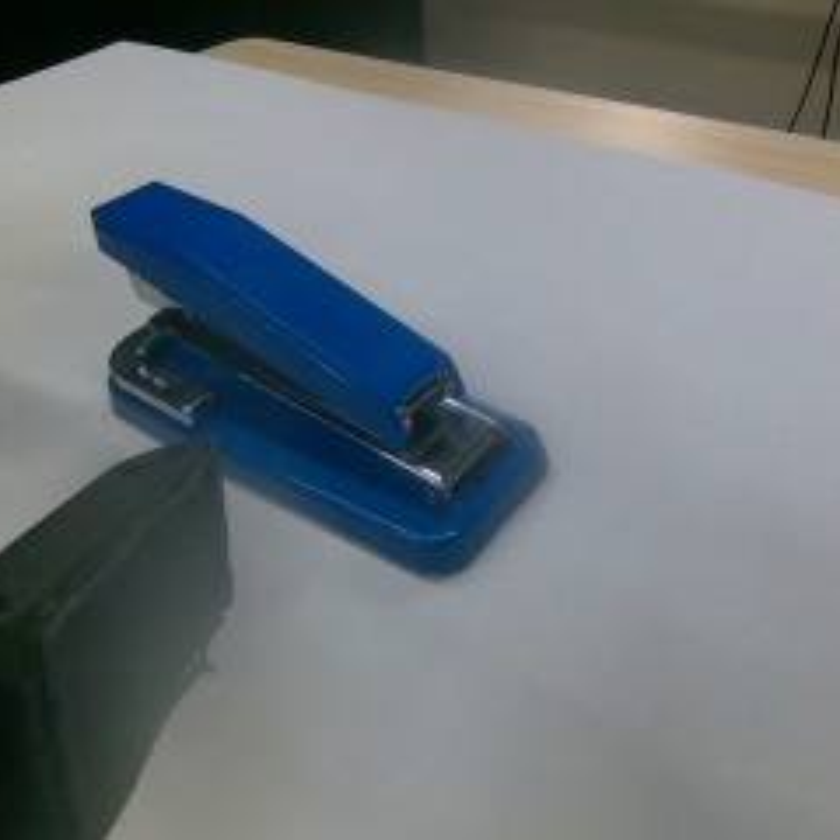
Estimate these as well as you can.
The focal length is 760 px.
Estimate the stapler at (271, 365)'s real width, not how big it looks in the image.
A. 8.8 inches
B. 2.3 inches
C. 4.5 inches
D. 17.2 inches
B.
